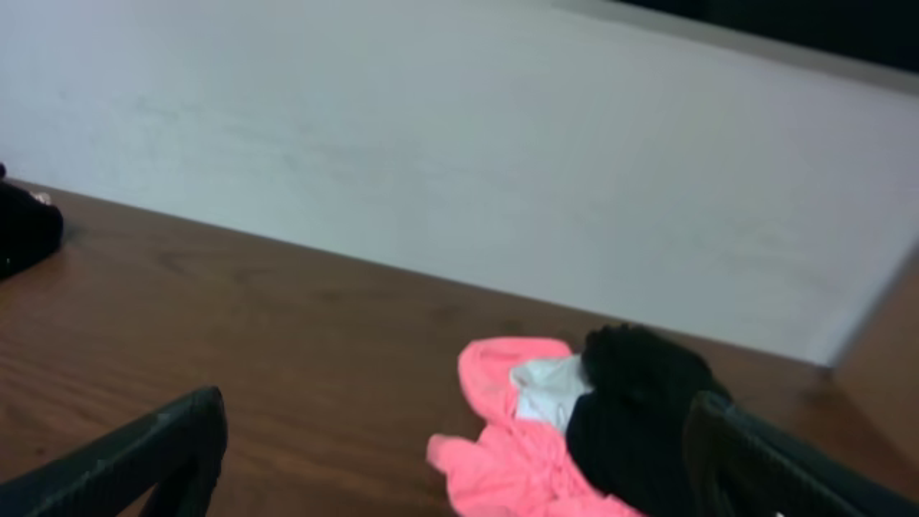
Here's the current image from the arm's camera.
(1) In a straight line, how far is the black garment at (649,375) from the fingertips? (in centimetres) Number only.
Solution: 35.3
(2) What's the spacing between the jaw tips and the pink garment at (514,478)? (in centimetres) Number only.
Solution: 29.2
(3) Still short of the white garment at (550,382) after the jaws advance 50 cm straight ahead? (yes/no)
Solution: no
(4) quick check: the white garment at (550,382) left or right of the tool tip
Solution: right
